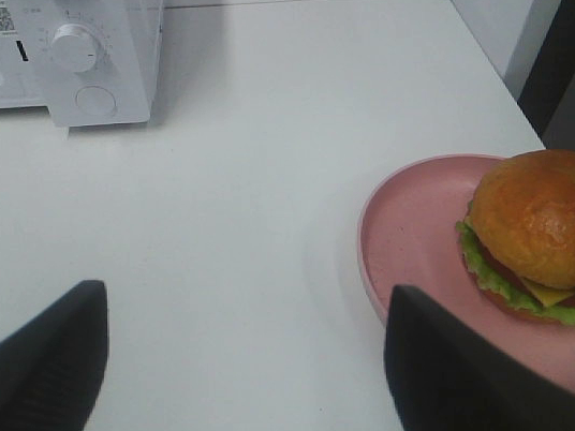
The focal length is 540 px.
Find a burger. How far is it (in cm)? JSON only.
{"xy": [531, 236], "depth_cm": 33.8}
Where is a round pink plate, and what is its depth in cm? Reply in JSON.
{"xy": [411, 234], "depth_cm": 42.4}
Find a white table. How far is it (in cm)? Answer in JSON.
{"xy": [250, 190], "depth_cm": 46.6}
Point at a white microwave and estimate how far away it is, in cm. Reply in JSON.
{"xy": [101, 40], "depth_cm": 44.8}
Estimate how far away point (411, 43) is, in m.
0.594
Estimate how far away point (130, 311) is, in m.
0.394
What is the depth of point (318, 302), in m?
0.391
